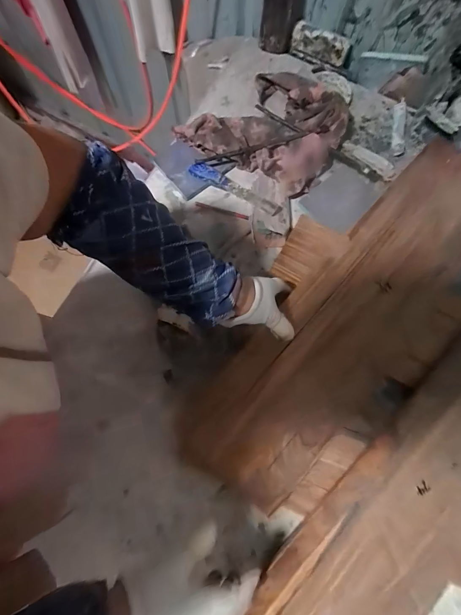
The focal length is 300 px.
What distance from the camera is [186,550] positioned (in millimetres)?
340

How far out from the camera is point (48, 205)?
286 mm

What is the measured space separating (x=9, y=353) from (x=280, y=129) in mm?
553

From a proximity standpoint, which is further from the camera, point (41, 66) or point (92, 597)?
point (41, 66)

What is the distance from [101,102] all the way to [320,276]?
45.52 inches

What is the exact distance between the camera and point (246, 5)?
0.660m

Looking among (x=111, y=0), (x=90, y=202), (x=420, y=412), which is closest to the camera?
(x=90, y=202)

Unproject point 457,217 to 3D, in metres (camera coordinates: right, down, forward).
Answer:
(0.378, -0.150, 0.507)

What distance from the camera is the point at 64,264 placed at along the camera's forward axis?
1.300 meters

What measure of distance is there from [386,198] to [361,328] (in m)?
0.215

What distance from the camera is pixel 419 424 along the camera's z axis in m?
0.444

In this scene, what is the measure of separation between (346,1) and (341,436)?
76.4 cm

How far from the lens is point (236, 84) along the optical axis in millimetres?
622

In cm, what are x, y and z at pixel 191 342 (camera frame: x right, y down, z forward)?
(-5.7, 5.1, 44.7)

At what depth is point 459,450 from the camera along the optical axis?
434 millimetres

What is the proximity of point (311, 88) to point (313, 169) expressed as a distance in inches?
5.24

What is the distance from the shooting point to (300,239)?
52.1cm

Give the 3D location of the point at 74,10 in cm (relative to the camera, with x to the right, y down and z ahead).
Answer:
(-40.6, -77.2, 79.3)

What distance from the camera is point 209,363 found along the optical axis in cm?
45.1

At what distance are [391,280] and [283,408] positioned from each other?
26.1 centimetres

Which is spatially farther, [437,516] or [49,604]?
[437,516]

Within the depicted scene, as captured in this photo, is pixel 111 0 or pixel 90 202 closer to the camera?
pixel 90 202

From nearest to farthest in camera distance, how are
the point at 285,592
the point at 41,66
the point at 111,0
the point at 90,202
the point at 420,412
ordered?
the point at 90,202 → the point at 285,592 → the point at 420,412 → the point at 111,0 → the point at 41,66
